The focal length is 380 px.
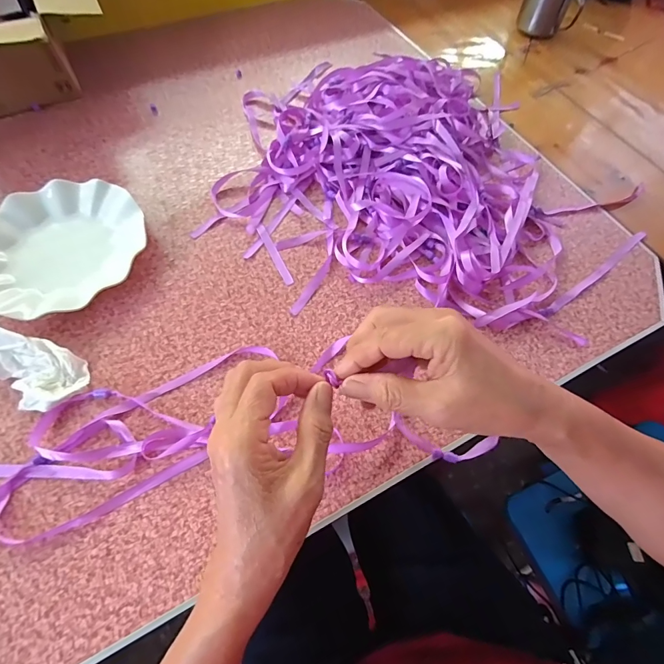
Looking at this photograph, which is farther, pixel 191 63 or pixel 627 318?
pixel 191 63

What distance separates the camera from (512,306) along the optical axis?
15.93 inches

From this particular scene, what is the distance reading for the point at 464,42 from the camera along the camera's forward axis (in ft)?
2.198

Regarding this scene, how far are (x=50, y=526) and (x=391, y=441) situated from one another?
0.952 feet

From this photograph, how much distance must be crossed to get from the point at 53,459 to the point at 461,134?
0.587 metres

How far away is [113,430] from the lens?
34.8 cm

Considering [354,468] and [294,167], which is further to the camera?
[294,167]

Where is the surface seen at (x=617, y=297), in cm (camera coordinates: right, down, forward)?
(32.4, -4.0, 42.6)

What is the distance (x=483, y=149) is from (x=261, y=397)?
1.638 feet

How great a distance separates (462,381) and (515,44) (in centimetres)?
77.2

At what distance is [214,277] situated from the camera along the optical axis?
435 mm

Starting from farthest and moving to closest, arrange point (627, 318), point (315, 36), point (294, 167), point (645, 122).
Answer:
point (315, 36) > point (645, 122) > point (294, 167) > point (627, 318)

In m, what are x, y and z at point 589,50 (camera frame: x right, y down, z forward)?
(0.483, -0.530, 0.695)

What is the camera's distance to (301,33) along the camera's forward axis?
68.5 centimetres

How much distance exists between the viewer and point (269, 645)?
1.354ft

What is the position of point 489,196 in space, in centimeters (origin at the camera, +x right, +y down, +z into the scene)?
(20.8, -18.0, 49.8)

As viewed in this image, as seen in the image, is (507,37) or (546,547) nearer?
(546,547)

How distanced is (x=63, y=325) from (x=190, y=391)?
15.6cm

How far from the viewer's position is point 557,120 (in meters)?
0.571

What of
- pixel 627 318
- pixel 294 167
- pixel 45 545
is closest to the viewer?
pixel 45 545

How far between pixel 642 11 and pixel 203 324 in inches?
43.76

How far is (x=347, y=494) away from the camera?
0.333 m

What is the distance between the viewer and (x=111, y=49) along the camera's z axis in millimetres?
630
